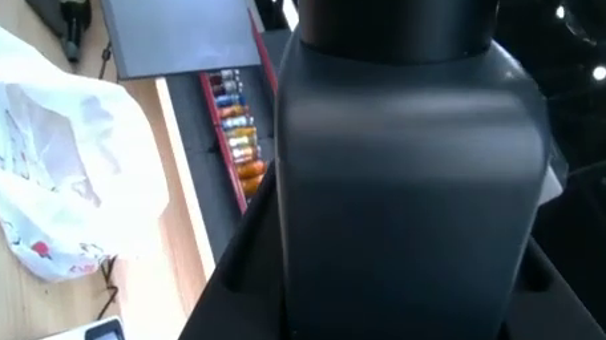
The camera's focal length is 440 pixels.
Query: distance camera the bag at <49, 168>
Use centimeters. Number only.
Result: 62.7
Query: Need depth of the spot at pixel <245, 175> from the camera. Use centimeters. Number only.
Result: 268.1
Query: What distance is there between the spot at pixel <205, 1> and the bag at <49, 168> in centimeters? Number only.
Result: 48.2
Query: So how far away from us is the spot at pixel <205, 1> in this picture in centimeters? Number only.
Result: 92.5
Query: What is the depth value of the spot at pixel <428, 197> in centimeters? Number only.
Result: 5.8
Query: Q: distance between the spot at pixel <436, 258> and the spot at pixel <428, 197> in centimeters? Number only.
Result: 1.1
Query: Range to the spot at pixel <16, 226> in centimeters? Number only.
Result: 43.4
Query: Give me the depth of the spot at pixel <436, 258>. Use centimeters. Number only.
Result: 6.2
